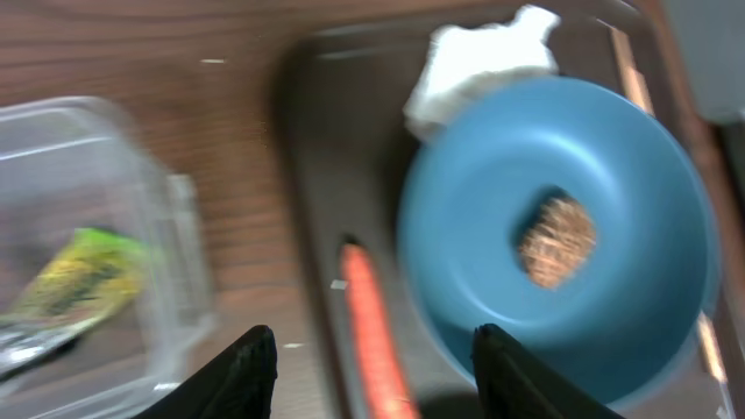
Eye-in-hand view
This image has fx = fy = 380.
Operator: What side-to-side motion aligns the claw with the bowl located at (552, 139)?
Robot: Right: 12.6 centimeters.
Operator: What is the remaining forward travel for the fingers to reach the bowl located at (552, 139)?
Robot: Around 19.2 centimeters.
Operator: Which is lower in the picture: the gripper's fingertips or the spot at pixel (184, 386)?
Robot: The spot at pixel (184, 386).
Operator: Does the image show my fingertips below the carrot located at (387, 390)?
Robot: No.
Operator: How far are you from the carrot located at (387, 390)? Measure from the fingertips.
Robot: Around 15.3 centimeters.
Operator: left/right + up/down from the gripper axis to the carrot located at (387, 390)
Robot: Right: 0.8 centimeters / down: 12.6 centimeters.
